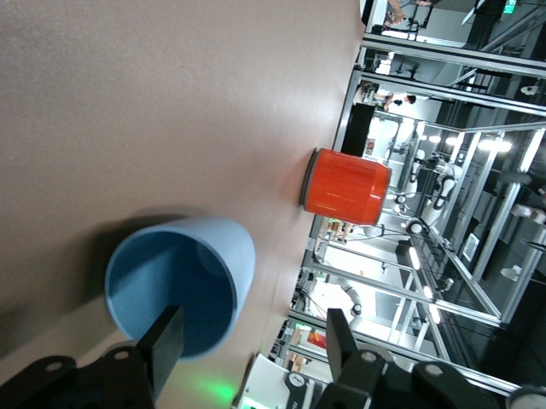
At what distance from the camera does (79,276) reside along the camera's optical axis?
0.17 meters

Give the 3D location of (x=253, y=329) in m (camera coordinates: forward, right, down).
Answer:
(0.712, -0.047, 0.262)

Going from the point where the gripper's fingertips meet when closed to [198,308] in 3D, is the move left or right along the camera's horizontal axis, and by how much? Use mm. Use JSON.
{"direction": "left", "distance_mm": 44}

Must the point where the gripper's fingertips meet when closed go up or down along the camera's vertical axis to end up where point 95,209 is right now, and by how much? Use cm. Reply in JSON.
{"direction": "up", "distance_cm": 6.2}

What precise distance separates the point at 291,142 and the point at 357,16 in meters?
0.63

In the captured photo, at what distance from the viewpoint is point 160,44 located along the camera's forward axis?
18.0cm

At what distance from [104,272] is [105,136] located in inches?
3.01

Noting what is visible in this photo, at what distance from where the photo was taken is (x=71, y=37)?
12.7 centimetres

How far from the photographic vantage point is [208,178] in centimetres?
28.8

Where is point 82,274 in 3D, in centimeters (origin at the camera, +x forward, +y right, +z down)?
(16.8, -9.9, 3.4)

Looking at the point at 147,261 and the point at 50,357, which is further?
the point at 147,261

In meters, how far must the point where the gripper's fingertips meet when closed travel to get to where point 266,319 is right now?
0.73

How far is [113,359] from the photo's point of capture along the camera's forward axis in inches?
4.29

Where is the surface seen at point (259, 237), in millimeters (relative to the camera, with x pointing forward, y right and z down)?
(544, -26, 48)

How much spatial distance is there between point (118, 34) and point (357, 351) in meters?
0.17

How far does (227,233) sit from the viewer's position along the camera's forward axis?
216mm

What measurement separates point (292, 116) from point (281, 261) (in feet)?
1.35

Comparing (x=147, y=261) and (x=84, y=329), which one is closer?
(x=84, y=329)

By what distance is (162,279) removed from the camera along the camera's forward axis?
0.23 meters

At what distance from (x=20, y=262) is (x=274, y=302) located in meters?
0.82

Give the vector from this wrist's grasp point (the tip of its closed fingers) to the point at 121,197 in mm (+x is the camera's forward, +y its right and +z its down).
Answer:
(17, -74, -68)

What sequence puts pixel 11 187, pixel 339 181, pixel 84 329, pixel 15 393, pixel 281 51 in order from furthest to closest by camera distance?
pixel 339 181 > pixel 281 51 > pixel 84 329 > pixel 11 187 > pixel 15 393

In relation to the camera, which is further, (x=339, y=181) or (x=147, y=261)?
(x=339, y=181)

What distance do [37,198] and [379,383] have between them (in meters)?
0.14

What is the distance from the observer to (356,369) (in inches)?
4.12

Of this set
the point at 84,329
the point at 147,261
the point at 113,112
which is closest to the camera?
the point at 113,112

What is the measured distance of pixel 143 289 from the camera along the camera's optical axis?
0.21m
